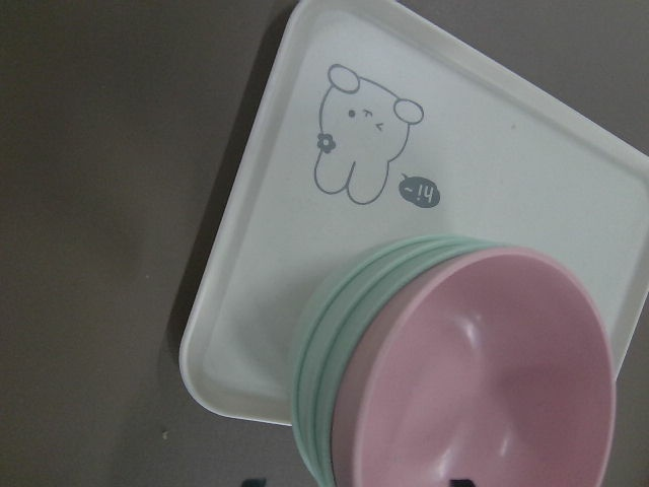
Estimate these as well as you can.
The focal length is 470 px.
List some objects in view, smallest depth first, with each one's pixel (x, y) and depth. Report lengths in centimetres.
- light green bowl: [350, 322]; 18.4 cm
- light green bowl: [326, 329]; 19.4 cm
- light green bowl: [330, 288]; 22.4 cm
- pink bowl: [490, 367]; 24.5 cm
- white tray: [374, 124]; 25.0 cm

